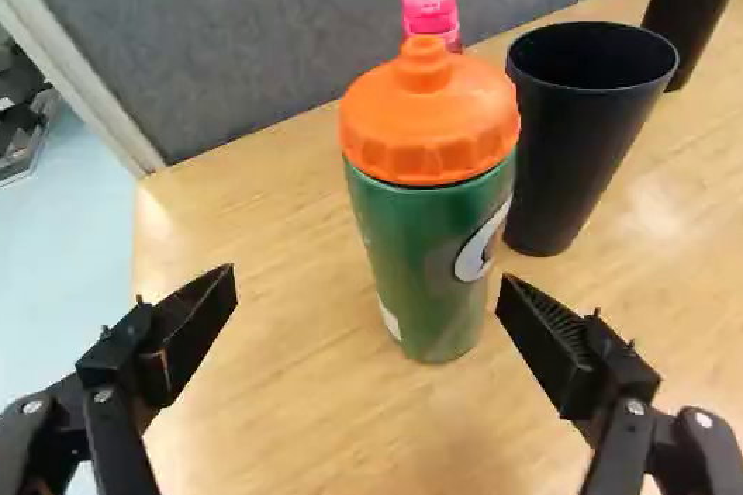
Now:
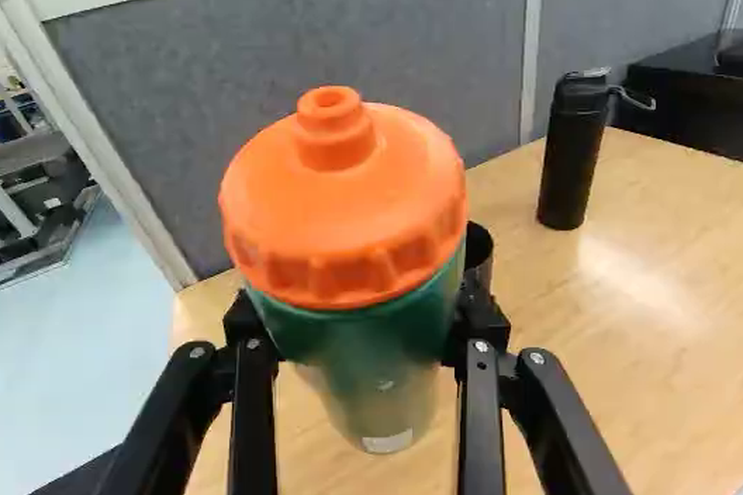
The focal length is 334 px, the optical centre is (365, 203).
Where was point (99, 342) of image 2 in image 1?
[79, 252]
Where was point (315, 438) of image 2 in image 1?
[346, 355]
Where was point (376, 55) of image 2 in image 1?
out of view
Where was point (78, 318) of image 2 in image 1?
[53, 229]
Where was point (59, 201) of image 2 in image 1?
[11, 101]
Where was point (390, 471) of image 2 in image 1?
[462, 400]
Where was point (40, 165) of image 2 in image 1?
out of view
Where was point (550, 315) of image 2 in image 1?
[663, 194]
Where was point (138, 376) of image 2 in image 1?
[126, 284]
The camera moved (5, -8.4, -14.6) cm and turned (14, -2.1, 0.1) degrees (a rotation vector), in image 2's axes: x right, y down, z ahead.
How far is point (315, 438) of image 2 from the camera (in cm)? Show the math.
Match in image 1: (346, 355)
Lens distortion: small
With the camera's turn undone = (346, 355) rotated by (-14, 2.1, -0.1) degrees = (357, 468)
Disparity in x = 357 - 315 = 42 px
Pixels from centre = 357 - 365 = -8 px
Depth = (focal length * move right - pixels from centre * move ahead) / disparity = (334 * 5 - (-8) * (-14.6)) / 42 = (1670 - 116.8) / 42 = 1553.2 / 42 = 37.0 cm
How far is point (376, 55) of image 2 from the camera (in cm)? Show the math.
Match in image 1: out of view, so can't triangulate
Depth by eye ≈ 62.2 cm
